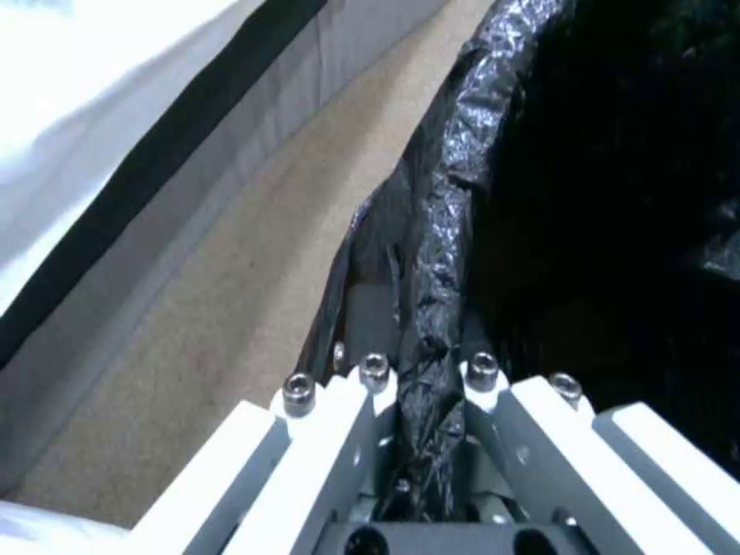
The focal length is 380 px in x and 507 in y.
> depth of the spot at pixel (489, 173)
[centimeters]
11 centimeters
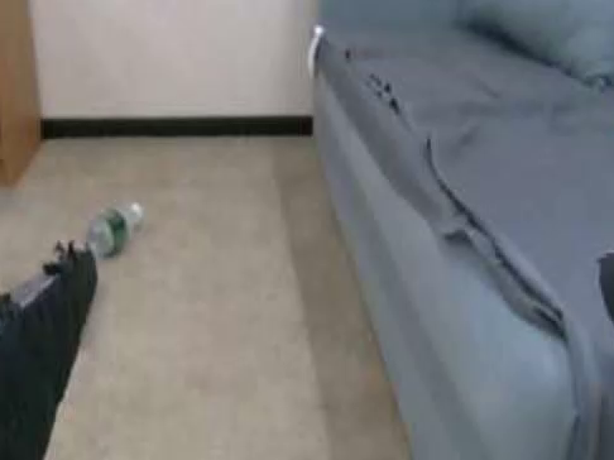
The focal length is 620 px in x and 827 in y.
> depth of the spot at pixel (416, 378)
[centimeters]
81 centimeters
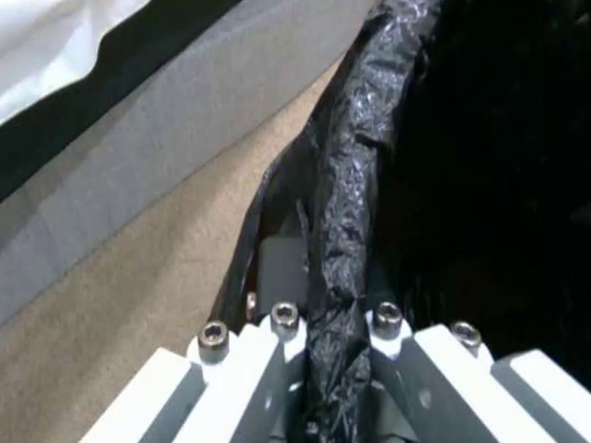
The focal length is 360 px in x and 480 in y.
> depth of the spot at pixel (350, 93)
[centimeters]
12 centimeters
